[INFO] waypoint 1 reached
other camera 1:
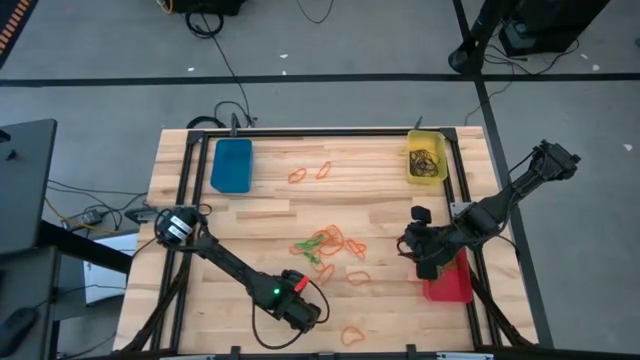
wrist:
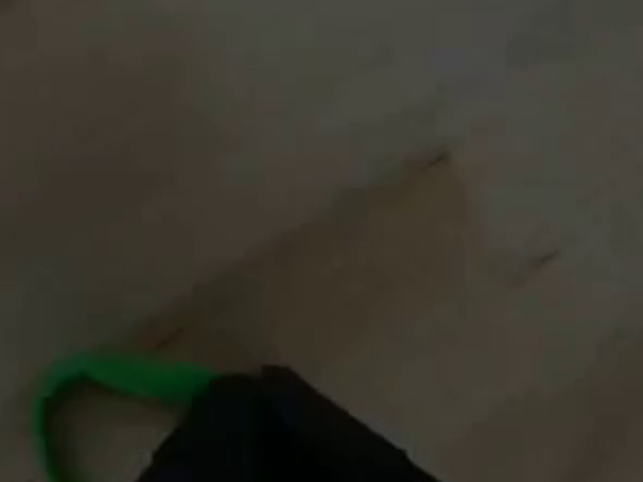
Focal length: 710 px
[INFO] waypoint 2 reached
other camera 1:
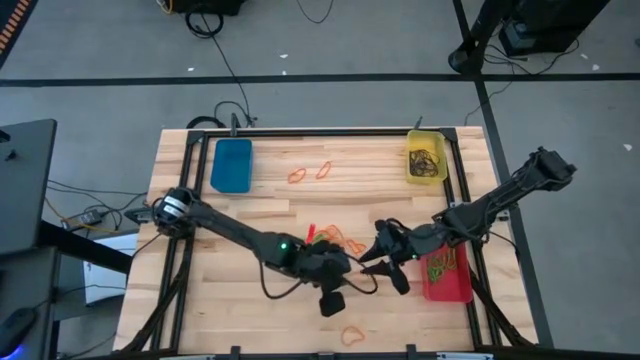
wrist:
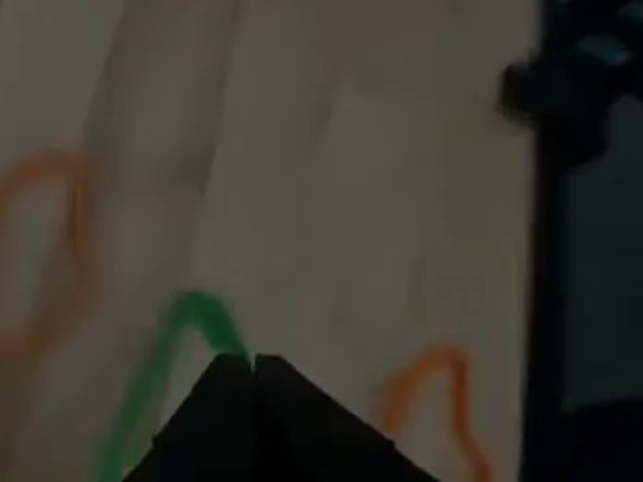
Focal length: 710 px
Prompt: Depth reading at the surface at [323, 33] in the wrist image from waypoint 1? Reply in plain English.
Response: I'd estimate 9.9 cm.

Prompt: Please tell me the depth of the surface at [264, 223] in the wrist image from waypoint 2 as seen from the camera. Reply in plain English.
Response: Roughly 27.5 cm.

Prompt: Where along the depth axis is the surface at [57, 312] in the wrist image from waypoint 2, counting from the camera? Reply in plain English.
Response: That's 22.8 cm.

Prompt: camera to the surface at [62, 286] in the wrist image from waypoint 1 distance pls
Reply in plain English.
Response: 9.4 cm.

